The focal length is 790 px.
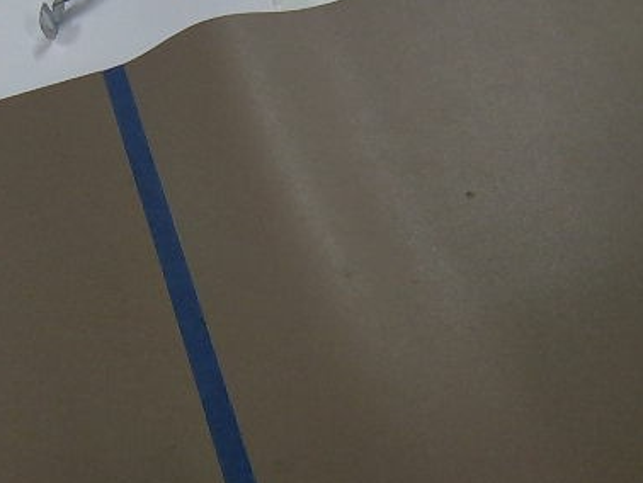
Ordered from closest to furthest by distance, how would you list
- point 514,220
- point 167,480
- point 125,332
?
point 167,480, point 125,332, point 514,220

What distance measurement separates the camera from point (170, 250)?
1.024 feet

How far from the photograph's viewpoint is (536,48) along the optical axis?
358 millimetres

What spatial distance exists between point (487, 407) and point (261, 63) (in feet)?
0.583

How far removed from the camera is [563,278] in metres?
0.306

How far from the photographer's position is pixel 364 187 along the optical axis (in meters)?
0.325

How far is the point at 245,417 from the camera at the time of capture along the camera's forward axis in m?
0.281

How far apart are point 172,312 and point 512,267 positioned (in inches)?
5.18

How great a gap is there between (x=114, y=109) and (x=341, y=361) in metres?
0.151

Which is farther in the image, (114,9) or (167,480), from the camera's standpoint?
(114,9)

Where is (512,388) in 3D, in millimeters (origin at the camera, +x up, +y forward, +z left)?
(-53, 286, -68)

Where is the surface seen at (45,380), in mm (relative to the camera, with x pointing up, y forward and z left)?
(-52, 289, 103)

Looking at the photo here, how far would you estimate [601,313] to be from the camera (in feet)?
0.981

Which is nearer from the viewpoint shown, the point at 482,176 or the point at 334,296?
the point at 334,296

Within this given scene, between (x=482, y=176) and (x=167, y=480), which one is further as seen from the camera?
(x=482, y=176)

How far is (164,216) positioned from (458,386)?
0.437 ft

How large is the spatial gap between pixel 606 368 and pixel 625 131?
10.6 centimetres

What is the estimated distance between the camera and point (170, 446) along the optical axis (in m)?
0.277

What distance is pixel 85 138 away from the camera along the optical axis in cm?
33.8

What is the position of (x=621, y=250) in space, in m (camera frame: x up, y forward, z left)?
(-0.004, 0.311, -0.115)

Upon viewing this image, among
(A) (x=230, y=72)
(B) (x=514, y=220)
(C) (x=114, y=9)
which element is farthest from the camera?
(C) (x=114, y=9)

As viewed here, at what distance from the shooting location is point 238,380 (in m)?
0.288

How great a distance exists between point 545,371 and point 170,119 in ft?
0.604
